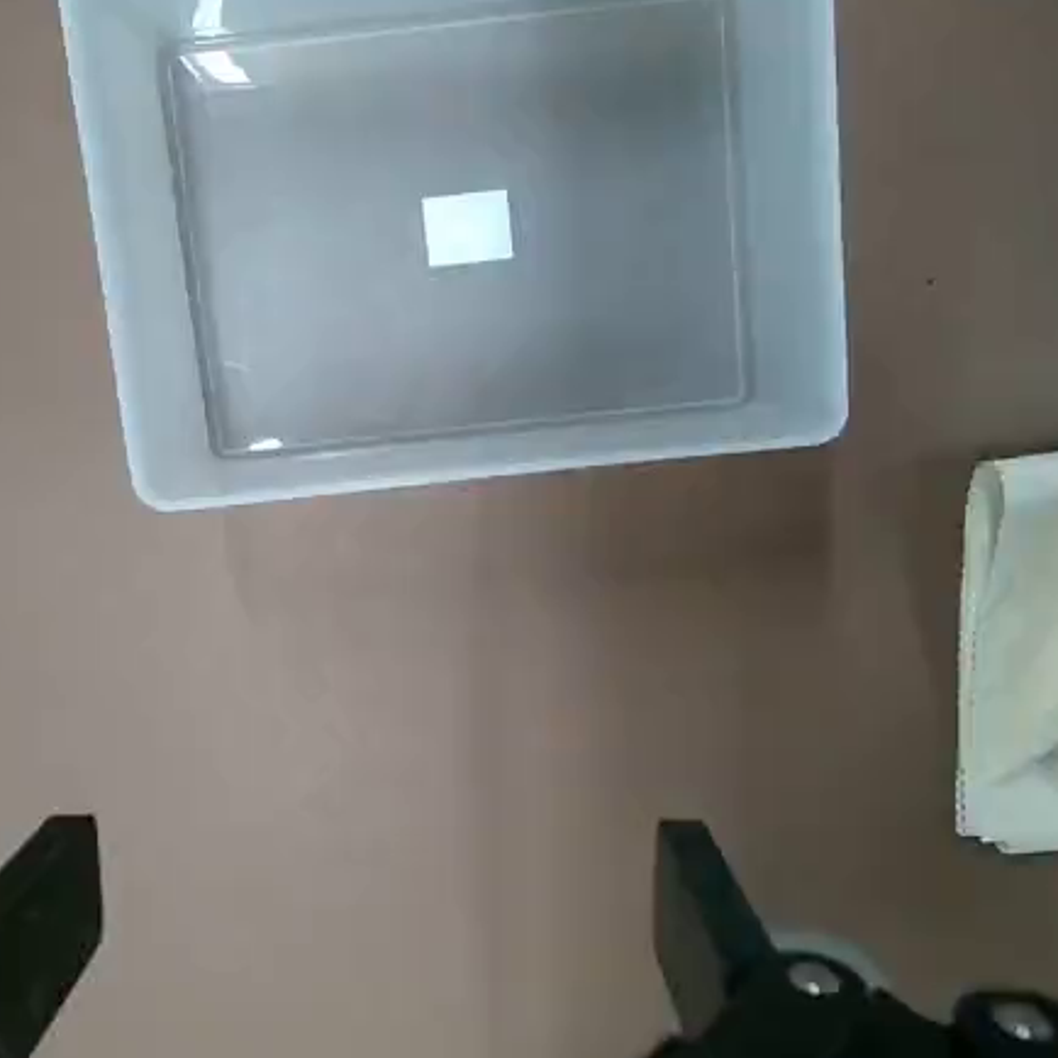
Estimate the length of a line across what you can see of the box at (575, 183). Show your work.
Actual size ~ 32.3 cm
Opposite edges: (95, 228), (836, 160)
Size in the image = sqrt((836 - 95)**2 + (228 - 160)**2) = 744 px
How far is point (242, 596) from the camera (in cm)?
54.2
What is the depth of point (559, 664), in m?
0.55
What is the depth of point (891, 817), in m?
0.56
